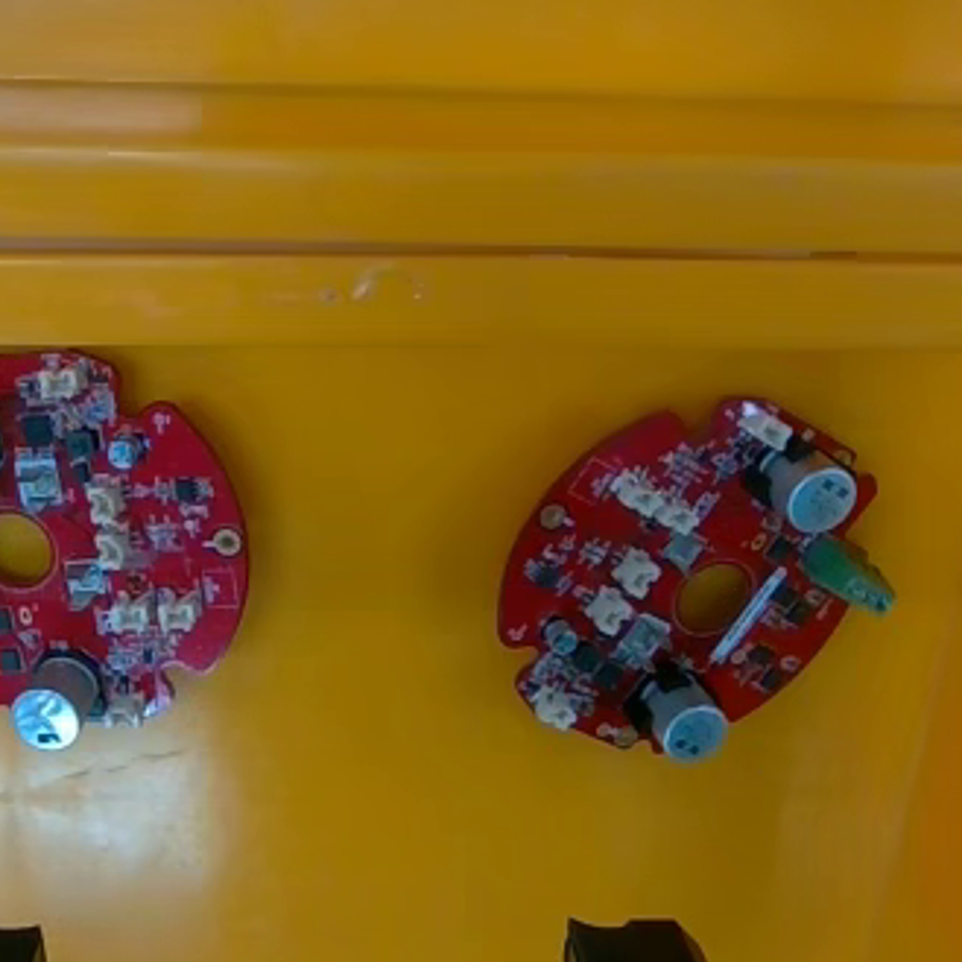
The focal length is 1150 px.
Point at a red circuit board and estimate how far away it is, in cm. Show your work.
Pixel: (597, 595)
Edges: (498, 612), (806, 542)
Size in the image = √((806 − 498)² + (612 − 542)²) = 316 px
Real size ≈ 7.5 cm
Depth = focal length × real size ÷ size in the image = 1150 × 7.5 ÷ 316 = 27.3 cm
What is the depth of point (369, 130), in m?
0.204
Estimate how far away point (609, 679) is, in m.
0.275
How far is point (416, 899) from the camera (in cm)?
30.8
